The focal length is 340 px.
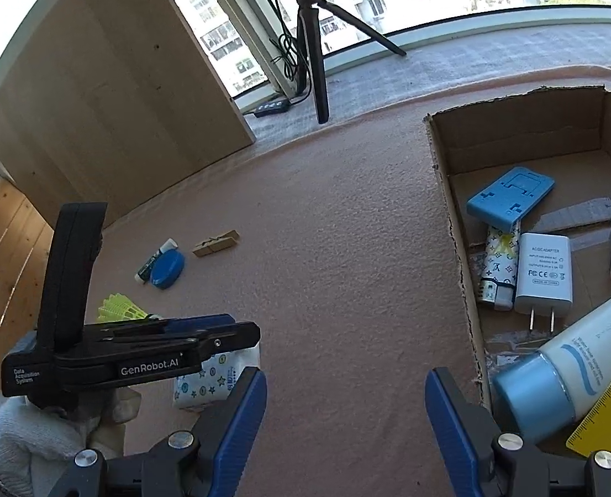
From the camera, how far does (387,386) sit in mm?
197

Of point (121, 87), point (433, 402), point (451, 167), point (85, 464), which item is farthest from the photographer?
point (121, 87)

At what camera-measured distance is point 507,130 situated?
0.735ft

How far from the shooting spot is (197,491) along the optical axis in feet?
0.195

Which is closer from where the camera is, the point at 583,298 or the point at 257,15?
the point at 583,298

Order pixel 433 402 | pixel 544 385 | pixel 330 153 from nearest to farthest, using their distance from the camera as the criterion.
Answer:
pixel 433 402
pixel 544 385
pixel 330 153

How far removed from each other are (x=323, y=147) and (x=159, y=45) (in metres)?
0.286

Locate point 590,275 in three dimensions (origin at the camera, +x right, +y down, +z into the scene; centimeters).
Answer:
(18.2, 1.2, 16.3)

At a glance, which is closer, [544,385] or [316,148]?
[544,385]

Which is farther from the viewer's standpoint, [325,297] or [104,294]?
[104,294]

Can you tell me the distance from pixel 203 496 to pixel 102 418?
0.154 meters

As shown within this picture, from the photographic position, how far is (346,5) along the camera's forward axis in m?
0.460

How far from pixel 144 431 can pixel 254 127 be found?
448mm

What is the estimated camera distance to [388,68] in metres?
0.453

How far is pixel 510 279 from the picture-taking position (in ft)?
0.594

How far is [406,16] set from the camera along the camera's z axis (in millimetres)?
456

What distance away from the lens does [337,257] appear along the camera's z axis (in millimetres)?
278

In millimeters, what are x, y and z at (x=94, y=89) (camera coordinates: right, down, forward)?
(-343, -262, 430)

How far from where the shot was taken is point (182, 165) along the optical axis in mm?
517

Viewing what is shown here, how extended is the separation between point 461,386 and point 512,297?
0.063 meters

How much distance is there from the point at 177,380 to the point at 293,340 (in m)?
0.097

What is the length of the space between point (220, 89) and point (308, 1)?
16.9 cm

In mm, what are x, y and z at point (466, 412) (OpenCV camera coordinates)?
(43, 44, 77)
